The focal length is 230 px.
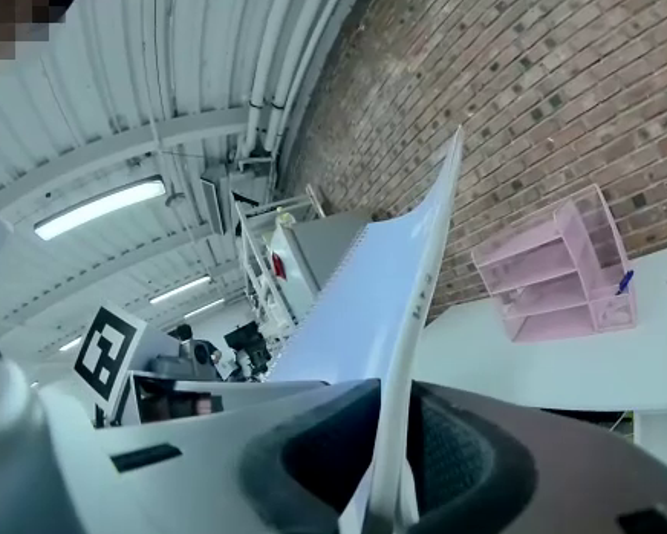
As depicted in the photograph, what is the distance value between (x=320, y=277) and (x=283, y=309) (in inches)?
21.70

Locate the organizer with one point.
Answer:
(557, 277)

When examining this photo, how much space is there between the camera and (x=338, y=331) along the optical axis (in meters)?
0.18

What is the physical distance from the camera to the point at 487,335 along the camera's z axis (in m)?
0.62

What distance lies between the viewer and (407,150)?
1025 mm

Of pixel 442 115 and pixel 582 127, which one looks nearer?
pixel 582 127

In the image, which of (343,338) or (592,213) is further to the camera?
(592,213)

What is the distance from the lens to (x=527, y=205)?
63.6 centimetres

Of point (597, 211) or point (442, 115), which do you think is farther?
point (442, 115)

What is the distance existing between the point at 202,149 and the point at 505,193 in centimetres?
252.1

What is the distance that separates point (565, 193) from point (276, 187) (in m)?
2.68

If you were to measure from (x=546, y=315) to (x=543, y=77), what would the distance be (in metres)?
0.78

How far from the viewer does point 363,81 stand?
1091 mm

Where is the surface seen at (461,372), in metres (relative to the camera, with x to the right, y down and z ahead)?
(0.338, 0.297, 0.534)

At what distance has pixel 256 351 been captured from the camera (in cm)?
573.3

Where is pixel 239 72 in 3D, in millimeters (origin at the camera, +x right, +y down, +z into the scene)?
(-800, -1461, 1478)

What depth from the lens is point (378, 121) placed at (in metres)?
1.11

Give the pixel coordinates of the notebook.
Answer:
(392, 341)

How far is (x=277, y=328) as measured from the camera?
7.273 feet
